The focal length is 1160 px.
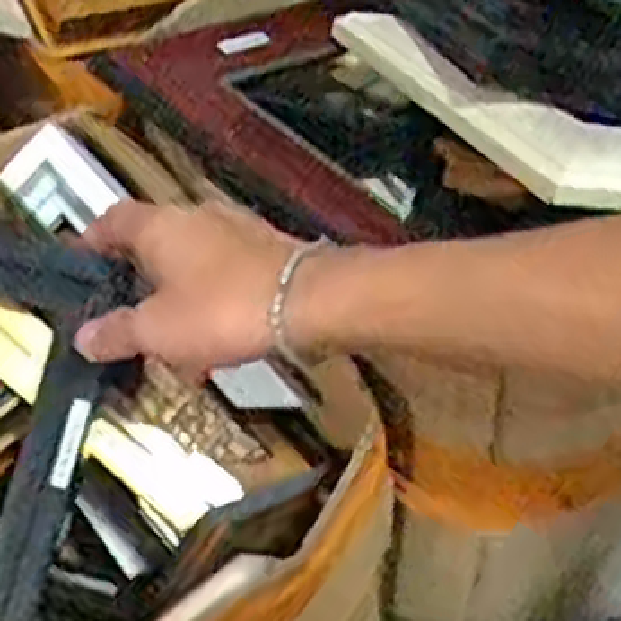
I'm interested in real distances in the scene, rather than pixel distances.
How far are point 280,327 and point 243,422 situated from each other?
14.7 cm

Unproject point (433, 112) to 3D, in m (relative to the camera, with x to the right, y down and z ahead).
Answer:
(0.058, -0.093, 0.544)

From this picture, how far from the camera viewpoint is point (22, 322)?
1.857 ft

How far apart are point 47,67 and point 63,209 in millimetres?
91

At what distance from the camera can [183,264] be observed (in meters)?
0.443

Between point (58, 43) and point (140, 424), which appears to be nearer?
point (140, 424)

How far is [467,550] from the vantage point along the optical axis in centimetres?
62.2

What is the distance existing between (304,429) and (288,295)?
6.39 inches

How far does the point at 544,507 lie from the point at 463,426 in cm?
5.6

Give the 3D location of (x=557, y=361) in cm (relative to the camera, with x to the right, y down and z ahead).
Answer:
(8.1, 1.7, 38.8)

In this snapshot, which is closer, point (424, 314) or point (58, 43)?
point (424, 314)

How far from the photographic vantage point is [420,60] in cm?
56.0

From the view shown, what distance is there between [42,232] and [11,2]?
0.146 m

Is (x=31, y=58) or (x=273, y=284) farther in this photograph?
(x=31, y=58)

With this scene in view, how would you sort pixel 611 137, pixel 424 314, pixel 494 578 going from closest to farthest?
1. pixel 424 314
2. pixel 611 137
3. pixel 494 578

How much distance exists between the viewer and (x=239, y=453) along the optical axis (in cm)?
55.9

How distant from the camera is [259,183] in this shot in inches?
20.34

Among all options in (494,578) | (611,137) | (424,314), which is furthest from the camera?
(494,578)

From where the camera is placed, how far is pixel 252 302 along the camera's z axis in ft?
1.390

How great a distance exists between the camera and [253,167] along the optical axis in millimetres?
520

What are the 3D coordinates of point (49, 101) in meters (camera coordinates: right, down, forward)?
(-0.147, -0.117, 0.646)

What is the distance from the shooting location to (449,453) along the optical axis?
53.7cm

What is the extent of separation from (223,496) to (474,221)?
179 mm
